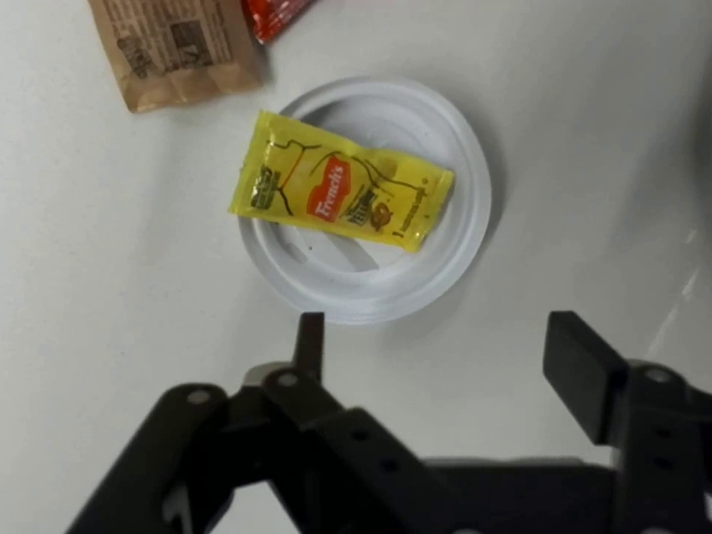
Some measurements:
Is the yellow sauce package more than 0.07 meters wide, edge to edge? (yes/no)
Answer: No.
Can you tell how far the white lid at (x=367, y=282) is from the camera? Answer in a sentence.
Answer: It's roughly 0.222 meters from the lens.
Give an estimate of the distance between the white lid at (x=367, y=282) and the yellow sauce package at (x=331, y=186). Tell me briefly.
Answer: Around 0.046 meters, point to point.
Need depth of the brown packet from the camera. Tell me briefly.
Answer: Depth: 0.181 meters.
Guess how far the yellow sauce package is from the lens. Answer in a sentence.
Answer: It's 0.196 meters away.
